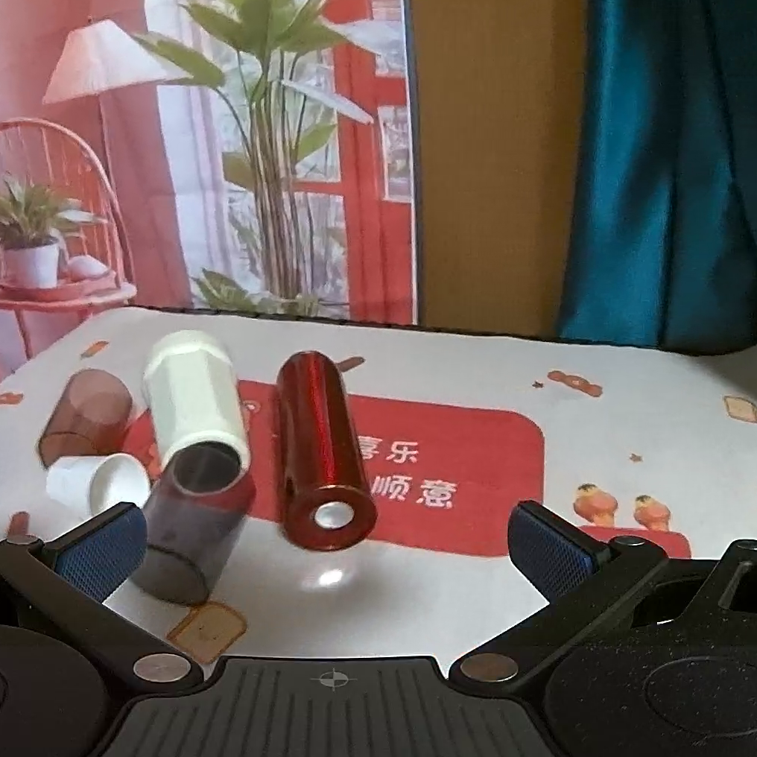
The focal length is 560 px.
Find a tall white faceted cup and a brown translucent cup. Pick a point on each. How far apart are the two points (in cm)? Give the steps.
Tall white faceted cup: pixel (196, 401), depth ~ 42.2 cm
Brown translucent cup: pixel (87, 424), depth ~ 44.0 cm
Gap across the image ~ 10.4 cm
Depth gap = 44.0 - 42.2 = 1.8 cm
Distance = sqrt(gap across the image**2 + depth gap**2) = sqrt(10.4**2 + 1.8**2) = 10.6 cm
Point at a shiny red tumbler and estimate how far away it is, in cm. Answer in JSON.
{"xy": [321, 449], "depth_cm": 39.5}
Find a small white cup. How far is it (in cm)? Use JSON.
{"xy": [100, 481], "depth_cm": 37.6}
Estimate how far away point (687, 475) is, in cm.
39.1
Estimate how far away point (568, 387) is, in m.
0.521
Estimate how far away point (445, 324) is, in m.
0.838
